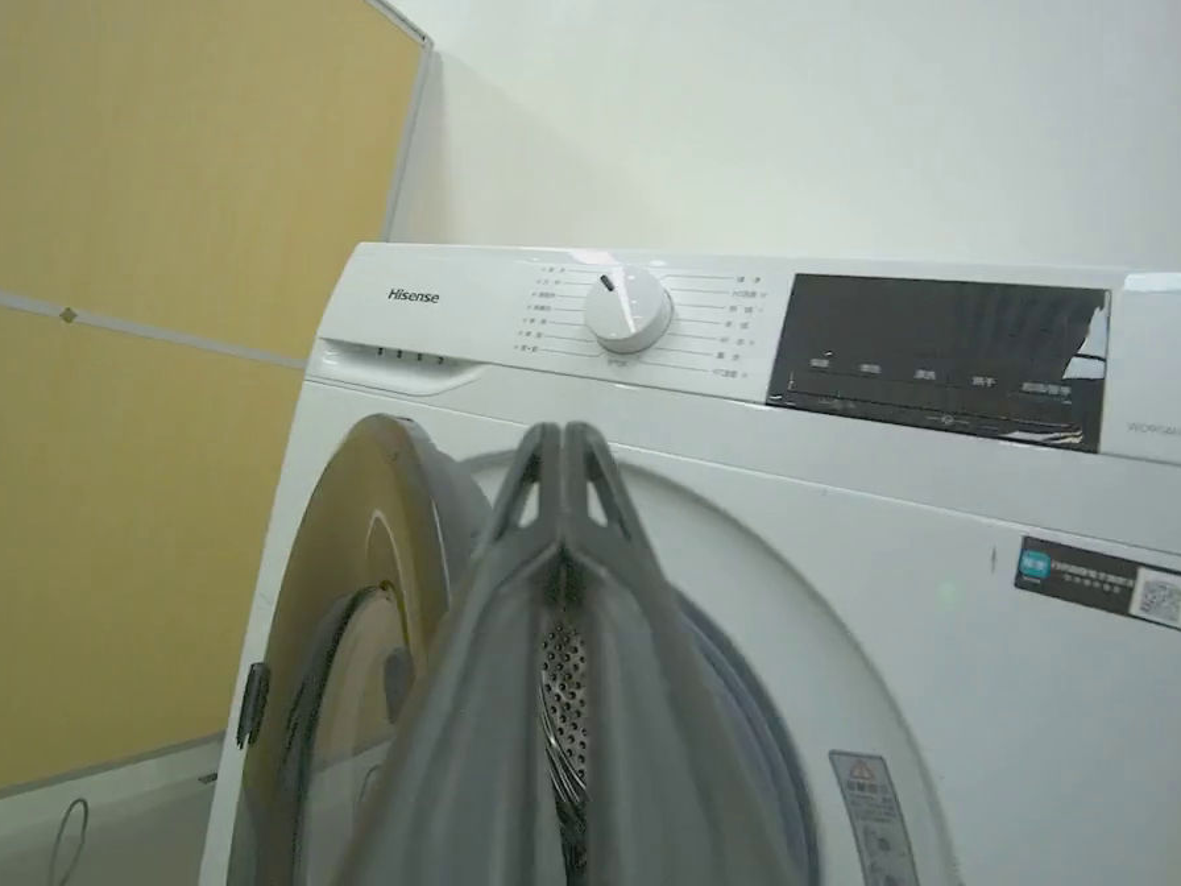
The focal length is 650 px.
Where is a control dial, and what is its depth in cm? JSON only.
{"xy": [629, 309], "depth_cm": 44.3}
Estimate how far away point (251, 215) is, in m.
1.16
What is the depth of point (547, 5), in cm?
129.5
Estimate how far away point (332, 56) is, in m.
1.26
